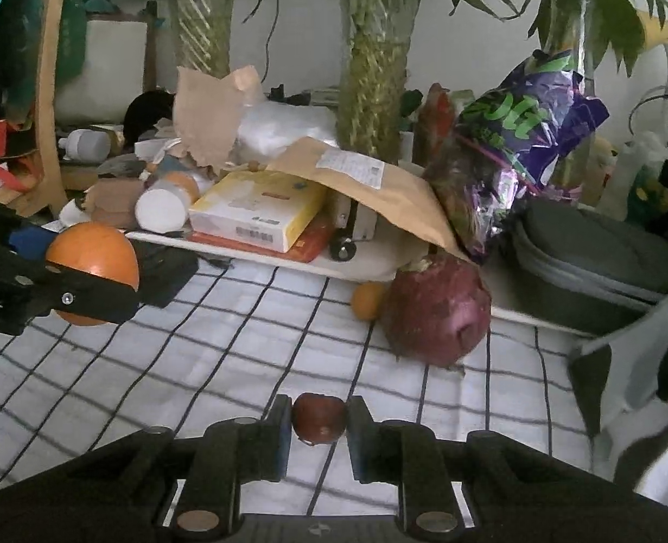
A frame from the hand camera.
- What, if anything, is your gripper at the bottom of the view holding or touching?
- A small, round, dark red object is held between its two jaws.
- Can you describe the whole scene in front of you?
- A table covered with a white cloth with a dark grid pattern holds a few round, fruit-like objects, and black gripper jaws reach in from the bottom and the left. Behind them is a cluttered surface with a yellow and white box, brown paper packaging, a shiny purple bag and a dark zippered case. Glass vases with green stems stand at the back against a pale wall.
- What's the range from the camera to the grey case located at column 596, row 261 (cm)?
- The scene depth at the grey case located at column 596, row 261 is 27.1 cm.
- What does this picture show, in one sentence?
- It shows black robot grippers over a white checked tablecloth with round fruit-like objects, in front of a cluttered surface of packages, bags and plant vases.
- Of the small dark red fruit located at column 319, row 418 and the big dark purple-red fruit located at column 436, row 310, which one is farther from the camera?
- Seen from the camera, of the big dark purple-red fruit located at column 436, row 310 and the small dark red fruit located at column 319, row 418 the further one is the big dark purple-red fruit.
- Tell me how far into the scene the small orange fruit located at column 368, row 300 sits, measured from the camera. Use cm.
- The small orange fruit located at column 368, row 300 sits 31.0 cm from the camera.
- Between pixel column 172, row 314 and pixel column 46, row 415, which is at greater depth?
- Looking at pixel column 172, row 314 and pixel column 46, row 415, the one further back is pixel column 172, row 314.
